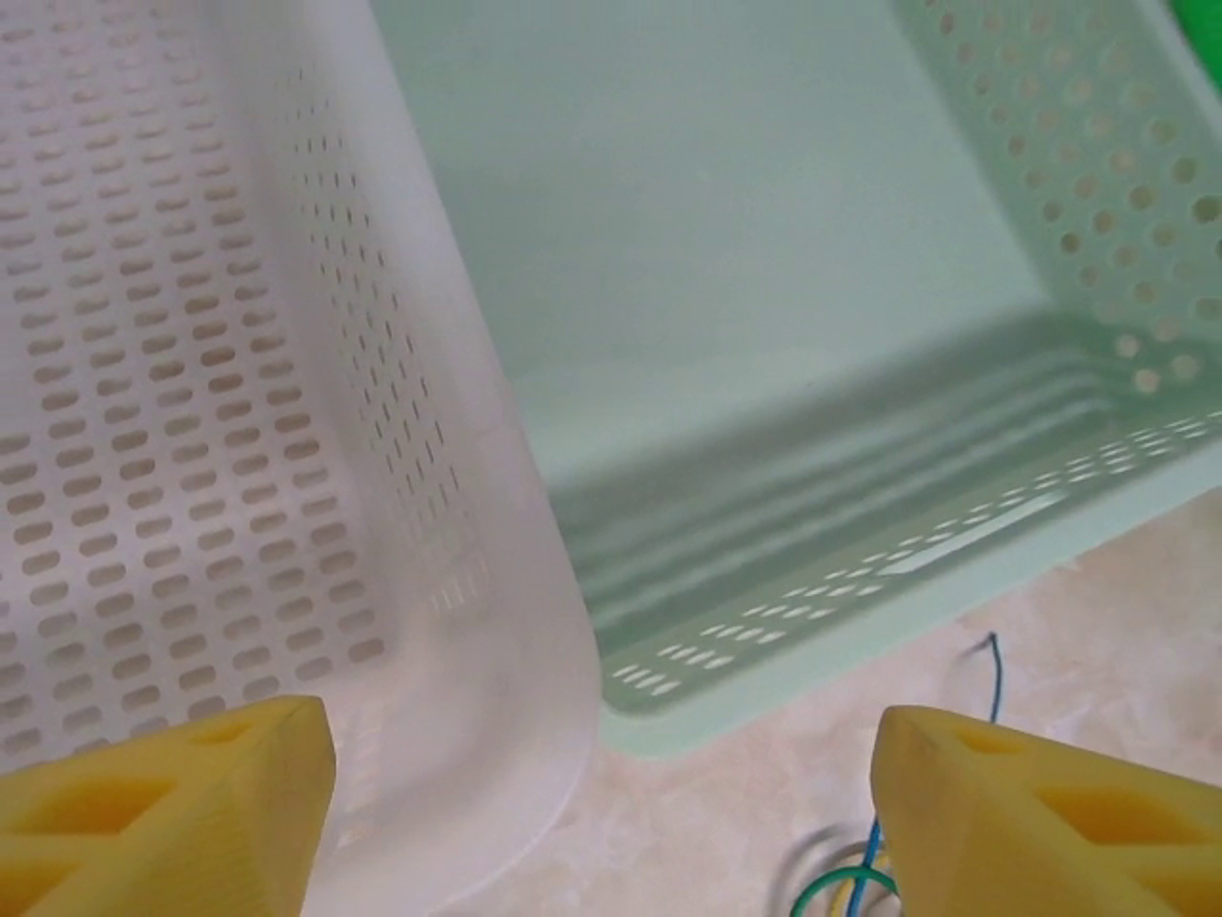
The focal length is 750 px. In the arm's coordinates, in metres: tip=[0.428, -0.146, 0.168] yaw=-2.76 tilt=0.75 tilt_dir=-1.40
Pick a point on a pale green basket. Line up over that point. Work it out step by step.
Pale green basket: at (749, 568)
Spot straight below the gripper: (557, 719)
Gap right in the picture ≈ 0.079 m
Gap up in the picture ≈ 0.044 m
Picture right, in the arm's axes = (cos(yaw), sin(yaw)) = (cos(-2.76), sin(-2.76)) = (-0.928, -0.372)
Picture up, in the arm's axes = (-sin(yaw), cos(yaw)) = (0.372, -0.928)
Move = gap right · picture right + gap up · picture up = 0.079 · (-0.928, -0.372) + 0.044 · (0.372, -0.928) = (-0.057, -0.070) m
New position = tip + move = (0.428, -0.146) + (-0.057, -0.070) = (0.371, -0.216) m
Distance to move = √((-0.057)² + (-0.070)²) = 0.090 m
Lined up before moving (within 0.02 m)? 0.090 ≥ 0.02, so no
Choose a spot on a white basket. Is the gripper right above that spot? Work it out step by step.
White basket: at (239, 526)
Spot straight below the gripper: (557, 719)
Gap right in the picture ≈ -0.086 m
Gap up in the picture ≈ 0.051 m
Picture right, in the arm's axes = (cos(yaw), sin(yaw)) = (cos(-2.76), sin(-2.76)) = (-0.928, -0.372)
Picture up, in the arm's axes = (-sin(yaw), cos(yaw)) = (0.372, -0.928)
Move = gap right · picture right + gap up · picture up = -0.086 · (-0.928, -0.372) + 0.051 · (0.372, -0.928) = (0.099, -0.015) m
New position = tip + move = (0.428, -0.146) + (0.099, -0.015) = (0.527, -0.161) m
Distance to move = √(0.099² + (-0.015)²) = 0.100 m
Lined up (within 0.02 m)? 0.100 ≥ 0.02, so no
